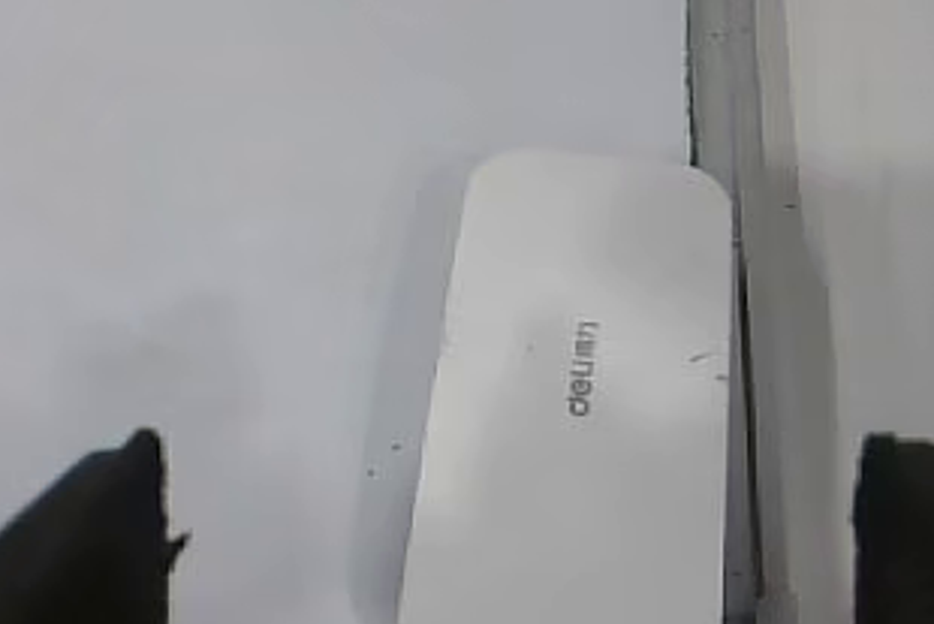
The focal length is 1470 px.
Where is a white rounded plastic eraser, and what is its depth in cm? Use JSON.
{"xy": [570, 438], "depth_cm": 29.7}
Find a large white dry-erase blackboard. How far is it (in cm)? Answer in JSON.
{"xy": [730, 16], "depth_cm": 41.9}
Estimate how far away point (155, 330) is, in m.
0.349
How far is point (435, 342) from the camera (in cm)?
34.8
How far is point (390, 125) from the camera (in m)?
0.389
